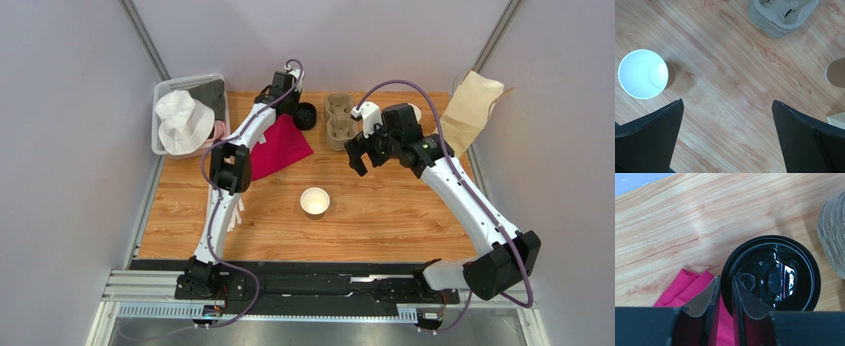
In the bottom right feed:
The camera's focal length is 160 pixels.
For this image, is the spot at pixel (660, 228) less than 0.38 m away from the camera?
(A) No (B) Yes
Answer: (B) Yes
Can you see whether the spot at pixel (715, 192) or the black lid at pixel (771, 279) is farther from the camera?
(A) the black lid at pixel (771, 279) (B) the spot at pixel (715, 192)
Answer: (B) the spot at pixel (715, 192)
Report the point-to-point distance between the spot at pixel (715, 192) and the black lid at pixel (771, 279).
(A) 0.334 m (B) 0.217 m (C) 0.515 m (D) 0.141 m
Answer: (D) 0.141 m
Which is at a greater distance from the camera, the spot at pixel (714, 319) or the spot at pixel (638, 226)?
(A) the spot at pixel (638, 226) (B) the spot at pixel (714, 319)
Answer: (A) the spot at pixel (638, 226)
How far does the spot at pixel (836, 298) sit from the spot at pixel (630, 296)?
(A) 0.279 m (B) 0.185 m
Answer: (A) 0.279 m
Please estimate how far the spot at pixel (660, 228) lies from the spot at pixel (667, 258).
(A) 0.041 m (B) 0.130 m (C) 0.232 m (D) 0.073 m
Answer: (A) 0.041 m
For this image, determine the depth of the spot at pixel (667, 258).
(A) 0.208 m (B) 0.106 m
Answer: (A) 0.208 m
